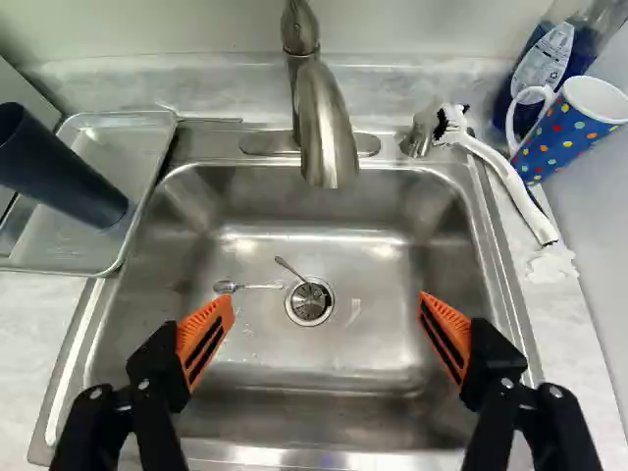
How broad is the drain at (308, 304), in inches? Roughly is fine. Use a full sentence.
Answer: The physical width of the drain at (308, 304) comes out to 4 inches.
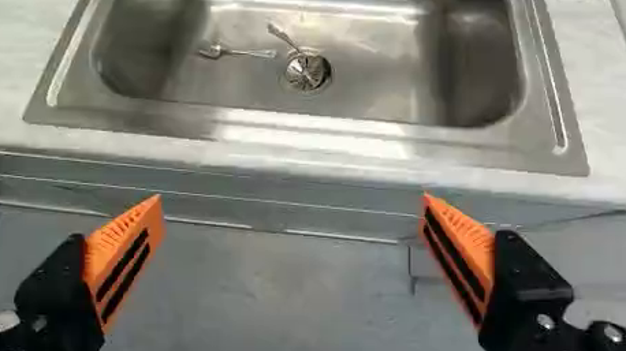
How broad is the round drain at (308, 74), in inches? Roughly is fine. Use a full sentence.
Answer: The physical width of the round drain at (308, 74) comes out to 3 inches.
